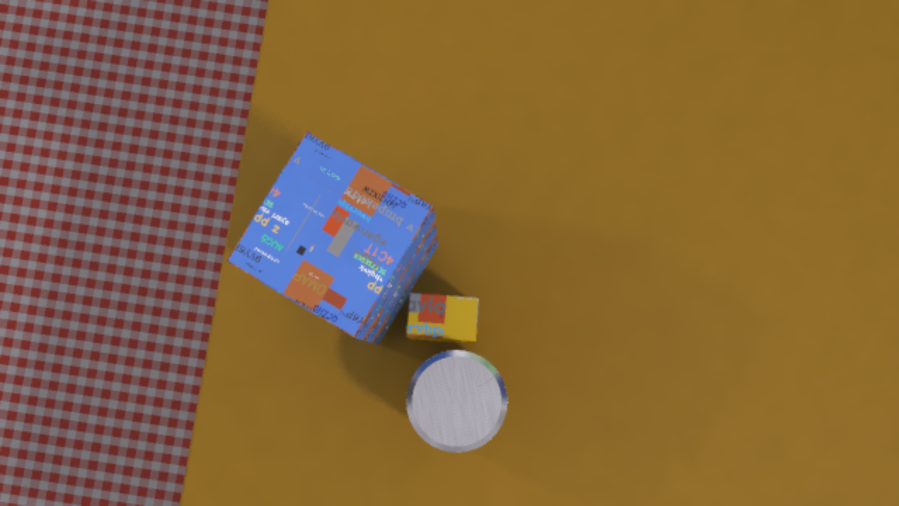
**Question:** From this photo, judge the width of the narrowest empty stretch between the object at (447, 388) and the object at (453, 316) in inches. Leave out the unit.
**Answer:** 0.3

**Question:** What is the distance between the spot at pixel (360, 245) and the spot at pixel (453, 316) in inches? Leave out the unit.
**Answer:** 5.8

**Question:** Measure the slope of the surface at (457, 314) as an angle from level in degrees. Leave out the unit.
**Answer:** 0

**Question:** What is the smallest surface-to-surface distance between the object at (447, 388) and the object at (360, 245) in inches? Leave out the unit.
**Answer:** 1.5

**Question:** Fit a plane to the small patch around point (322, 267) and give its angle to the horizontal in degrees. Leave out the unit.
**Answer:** 0

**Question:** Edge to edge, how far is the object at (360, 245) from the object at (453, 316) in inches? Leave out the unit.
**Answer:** 0.2

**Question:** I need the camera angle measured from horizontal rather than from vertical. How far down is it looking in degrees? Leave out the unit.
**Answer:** 84

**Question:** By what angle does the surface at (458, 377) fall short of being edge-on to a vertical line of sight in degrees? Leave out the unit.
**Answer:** 90

